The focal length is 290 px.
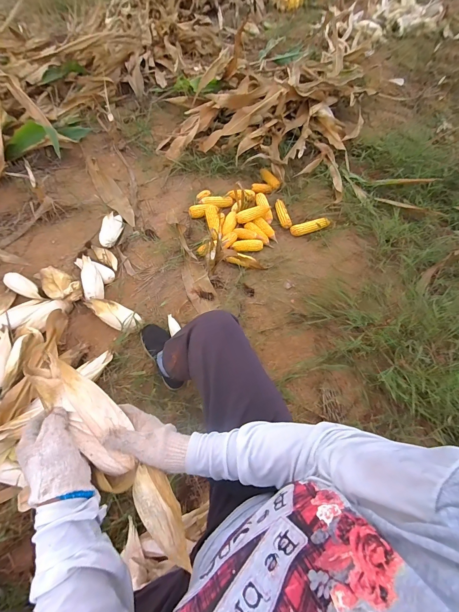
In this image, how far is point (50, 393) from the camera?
16.35 inches

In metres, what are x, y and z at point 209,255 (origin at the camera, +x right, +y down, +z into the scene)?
(-0.078, -0.193, 1.094)

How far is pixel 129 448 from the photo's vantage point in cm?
42.0

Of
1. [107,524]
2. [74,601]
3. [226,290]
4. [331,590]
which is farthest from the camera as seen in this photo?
[226,290]

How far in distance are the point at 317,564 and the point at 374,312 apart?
3.370 feet

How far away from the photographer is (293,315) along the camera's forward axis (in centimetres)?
110.2

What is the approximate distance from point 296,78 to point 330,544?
226.3 centimetres

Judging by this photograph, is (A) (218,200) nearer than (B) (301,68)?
Yes

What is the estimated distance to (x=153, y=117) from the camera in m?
1.764

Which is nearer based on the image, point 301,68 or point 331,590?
point 331,590

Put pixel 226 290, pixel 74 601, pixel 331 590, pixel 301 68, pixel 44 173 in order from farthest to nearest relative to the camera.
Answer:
pixel 301 68
pixel 44 173
pixel 226 290
pixel 74 601
pixel 331 590

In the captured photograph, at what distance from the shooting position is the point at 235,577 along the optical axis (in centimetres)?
27.7

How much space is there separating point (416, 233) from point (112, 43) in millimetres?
2098

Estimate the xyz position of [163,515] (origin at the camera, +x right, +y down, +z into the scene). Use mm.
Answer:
(-82, 261, 358)

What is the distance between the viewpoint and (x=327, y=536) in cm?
25.7

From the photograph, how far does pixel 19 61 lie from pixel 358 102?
200.2cm

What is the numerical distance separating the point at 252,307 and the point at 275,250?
0.325 meters

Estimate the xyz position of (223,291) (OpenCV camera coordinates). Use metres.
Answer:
(-0.025, -0.057, 1.130)

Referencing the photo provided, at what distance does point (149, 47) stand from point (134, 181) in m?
1.140

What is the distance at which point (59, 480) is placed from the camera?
0.352 metres

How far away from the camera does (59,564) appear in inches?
12.07

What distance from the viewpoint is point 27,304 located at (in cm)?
101.3

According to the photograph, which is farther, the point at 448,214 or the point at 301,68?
the point at 301,68
